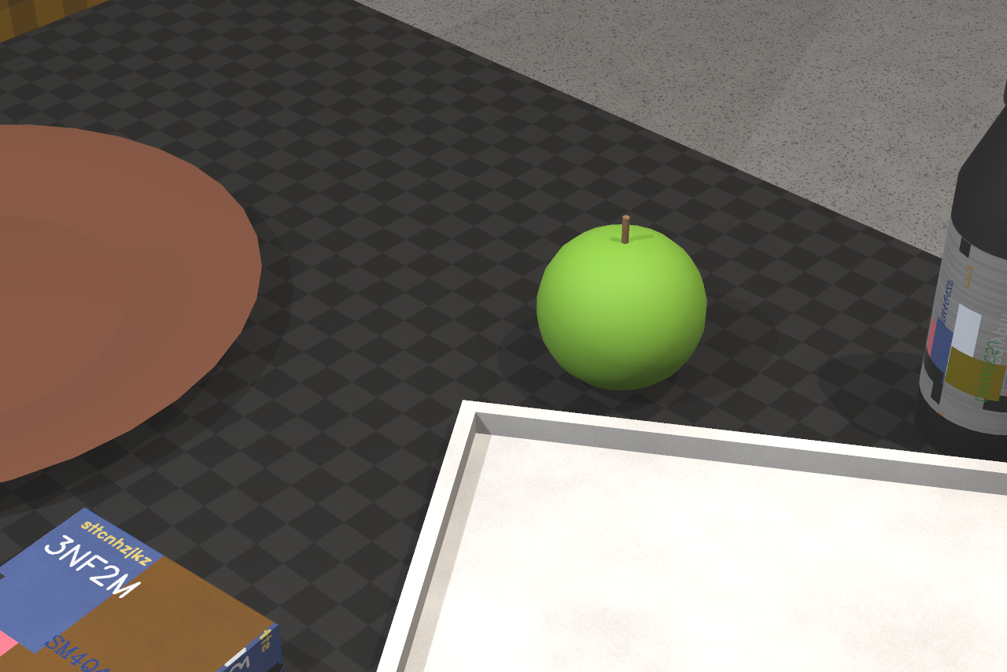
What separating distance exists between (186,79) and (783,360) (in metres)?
0.33

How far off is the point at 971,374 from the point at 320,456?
0.22m

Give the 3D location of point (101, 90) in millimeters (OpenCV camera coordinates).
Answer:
(-187, -114, 795)

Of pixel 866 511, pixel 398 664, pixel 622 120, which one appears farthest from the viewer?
pixel 622 120

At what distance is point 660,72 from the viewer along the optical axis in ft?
9.06

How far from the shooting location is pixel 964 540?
549mm

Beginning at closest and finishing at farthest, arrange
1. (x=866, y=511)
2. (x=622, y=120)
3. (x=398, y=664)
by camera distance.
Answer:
1. (x=398, y=664)
2. (x=866, y=511)
3. (x=622, y=120)

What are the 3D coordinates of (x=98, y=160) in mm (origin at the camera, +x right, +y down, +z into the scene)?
(-170, -73, 717)

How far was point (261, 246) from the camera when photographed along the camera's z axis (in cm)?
69.0

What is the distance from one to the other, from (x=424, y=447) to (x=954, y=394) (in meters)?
0.18

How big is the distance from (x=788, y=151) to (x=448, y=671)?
7.020 feet

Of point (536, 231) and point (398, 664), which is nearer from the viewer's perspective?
point (398, 664)

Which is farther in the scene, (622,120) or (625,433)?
(622,120)

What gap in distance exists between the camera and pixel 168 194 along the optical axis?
696 millimetres

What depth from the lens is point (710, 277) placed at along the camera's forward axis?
673 mm

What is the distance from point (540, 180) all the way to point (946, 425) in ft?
0.73

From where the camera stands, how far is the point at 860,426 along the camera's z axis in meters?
0.60

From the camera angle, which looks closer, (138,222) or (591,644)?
(591,644)

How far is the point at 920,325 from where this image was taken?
648mm

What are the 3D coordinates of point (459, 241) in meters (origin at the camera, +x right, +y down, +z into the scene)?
(-0.018, -0.039, 0.694)

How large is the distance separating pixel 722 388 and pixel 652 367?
39mm

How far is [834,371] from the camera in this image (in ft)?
2.05

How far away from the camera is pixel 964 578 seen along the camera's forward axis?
0.54m
